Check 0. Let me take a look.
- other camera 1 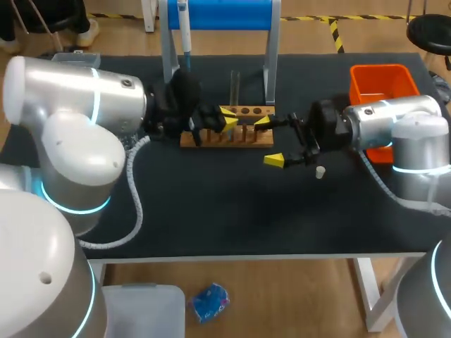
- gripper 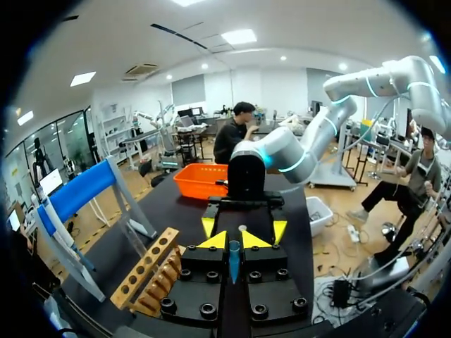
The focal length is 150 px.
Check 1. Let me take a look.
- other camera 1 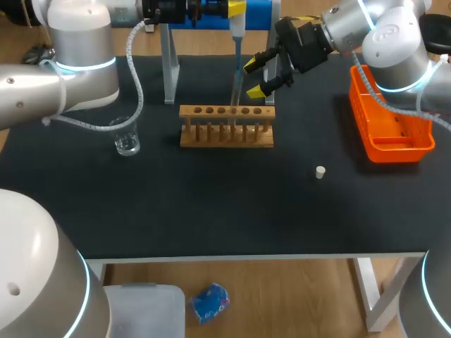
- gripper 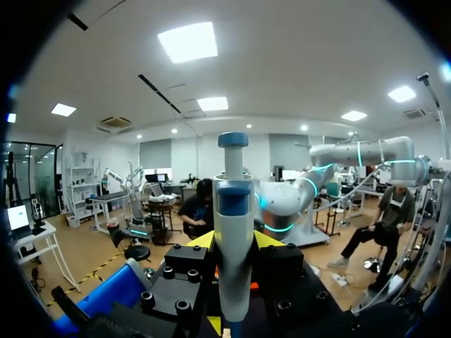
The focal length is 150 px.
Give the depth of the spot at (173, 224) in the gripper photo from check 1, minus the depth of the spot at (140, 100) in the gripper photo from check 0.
-0.87 metres.
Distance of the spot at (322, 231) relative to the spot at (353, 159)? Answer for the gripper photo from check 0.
2.79 metres.
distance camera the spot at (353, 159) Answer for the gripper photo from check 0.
2.79 metres.
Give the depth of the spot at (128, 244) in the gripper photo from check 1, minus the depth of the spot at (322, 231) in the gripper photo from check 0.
0.70 metres.
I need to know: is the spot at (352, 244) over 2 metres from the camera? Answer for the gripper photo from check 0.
Nope.
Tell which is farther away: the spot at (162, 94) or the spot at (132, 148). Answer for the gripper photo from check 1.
The spot at (132, 148).
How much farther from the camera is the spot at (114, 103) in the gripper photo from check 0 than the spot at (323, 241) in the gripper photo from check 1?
1.15 metres.
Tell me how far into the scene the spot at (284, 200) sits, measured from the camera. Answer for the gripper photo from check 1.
0.33 metres.
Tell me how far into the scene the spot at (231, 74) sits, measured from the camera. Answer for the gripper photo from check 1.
1.90 metres.
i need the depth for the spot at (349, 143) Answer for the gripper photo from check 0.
3.36 metres.
